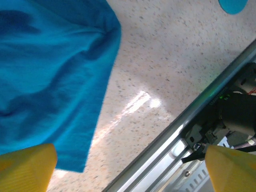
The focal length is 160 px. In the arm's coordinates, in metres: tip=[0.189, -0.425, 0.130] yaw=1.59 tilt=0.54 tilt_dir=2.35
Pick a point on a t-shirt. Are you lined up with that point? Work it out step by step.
T-shirt: at (48, 68)
Where the gripper would land: (95, 114)
Gap right in the image: about -0.049 m
Gap up in the image: about 0.054 m
Image right, in the arm's axes = (cos(yaw), sin(yaw)) = (cos(1.59), sin(1.59)) = (-0.019, 1.000)
Image up, in the arm's axes = (-sin(yaw), cos(yaw)) = (-1.000, -0.019)
Move = gap right * image right + gap up * image up = -0.049 * (-0.019, 1.000) + 0.054 * (-1.000, -0.019) = (-0.053, -0.050) m
Goal = tip + move = (0.189, -0.425) + (-0.053, -0.050) = (0.136, -0.475) m
Length of the move = sqrt((-0.053)^2 + (-0.050)^2) = 0.073 m
Lined up (within 0.02 m)? 0.073 >= 0.02, so no
